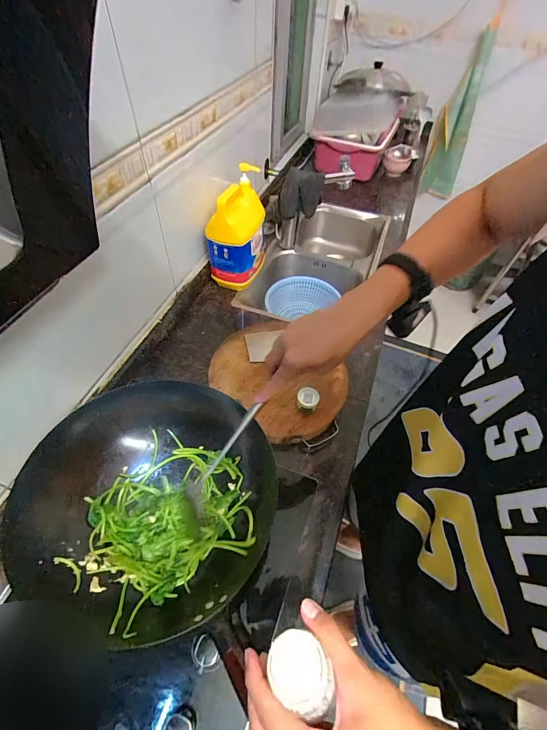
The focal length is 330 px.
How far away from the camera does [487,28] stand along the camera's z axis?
5.444 feet

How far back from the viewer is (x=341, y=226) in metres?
1.540

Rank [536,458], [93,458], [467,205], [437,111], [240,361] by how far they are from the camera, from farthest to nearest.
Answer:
[437,111] > [240,361] > [93,458] > [467,205] > [536,458]

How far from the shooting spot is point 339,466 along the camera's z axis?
0.740 m

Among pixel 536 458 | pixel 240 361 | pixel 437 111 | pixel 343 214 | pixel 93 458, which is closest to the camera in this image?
pixel 536 458

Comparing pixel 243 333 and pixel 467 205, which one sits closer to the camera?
pixel 467 205

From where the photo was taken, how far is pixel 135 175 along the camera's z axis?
68.4 cm

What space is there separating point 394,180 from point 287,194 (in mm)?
874

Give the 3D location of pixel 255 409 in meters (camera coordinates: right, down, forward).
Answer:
(-0.026, 0.065, 0.488)

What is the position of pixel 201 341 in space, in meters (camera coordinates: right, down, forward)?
(-0.206, -0.069, 0.959)

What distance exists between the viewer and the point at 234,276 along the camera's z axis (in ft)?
3.398

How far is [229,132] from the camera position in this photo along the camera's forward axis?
1014 millimetres

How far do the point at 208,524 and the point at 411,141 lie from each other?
227.3cm

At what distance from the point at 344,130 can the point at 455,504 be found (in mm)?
1723

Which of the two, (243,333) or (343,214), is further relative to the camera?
(343,214)

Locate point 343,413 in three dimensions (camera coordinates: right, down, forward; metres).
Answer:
(0.165, 0.115, 0.791)

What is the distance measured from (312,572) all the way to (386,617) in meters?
0.148

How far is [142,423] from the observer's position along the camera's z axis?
65.0 cm

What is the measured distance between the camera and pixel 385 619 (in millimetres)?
601

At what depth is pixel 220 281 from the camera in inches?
42.33

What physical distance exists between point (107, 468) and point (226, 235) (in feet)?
2.144

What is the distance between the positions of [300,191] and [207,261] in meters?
0.398

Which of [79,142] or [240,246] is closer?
[79,142]
